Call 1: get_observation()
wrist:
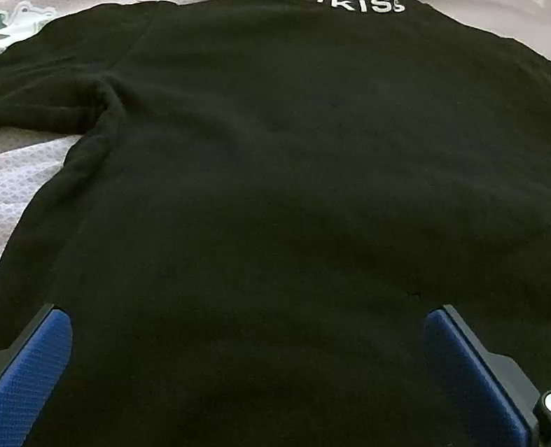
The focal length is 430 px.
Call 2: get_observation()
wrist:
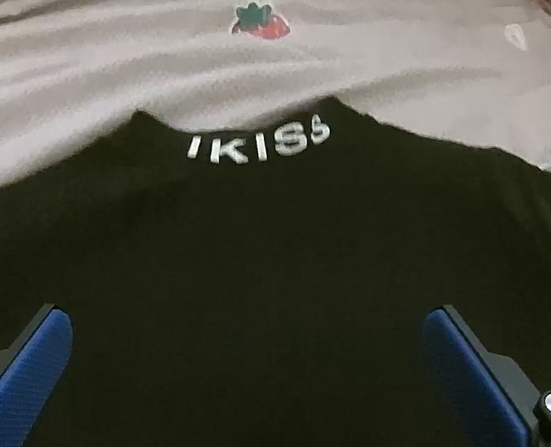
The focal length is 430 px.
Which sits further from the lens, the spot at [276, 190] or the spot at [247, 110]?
the spot at [247, 110]
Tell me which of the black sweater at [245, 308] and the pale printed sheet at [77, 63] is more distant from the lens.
the pale printed sheet
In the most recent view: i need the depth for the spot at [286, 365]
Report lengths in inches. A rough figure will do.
7 inches
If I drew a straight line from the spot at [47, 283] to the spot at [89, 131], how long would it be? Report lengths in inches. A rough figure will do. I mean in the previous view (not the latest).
4 inches
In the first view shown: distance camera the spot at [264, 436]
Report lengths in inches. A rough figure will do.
5 inches
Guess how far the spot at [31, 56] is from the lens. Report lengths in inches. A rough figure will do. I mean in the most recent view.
12 inches
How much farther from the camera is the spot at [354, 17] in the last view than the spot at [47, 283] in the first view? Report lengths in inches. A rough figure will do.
9 inches
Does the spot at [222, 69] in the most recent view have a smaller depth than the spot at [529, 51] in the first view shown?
yes
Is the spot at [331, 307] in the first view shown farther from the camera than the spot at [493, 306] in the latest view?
no
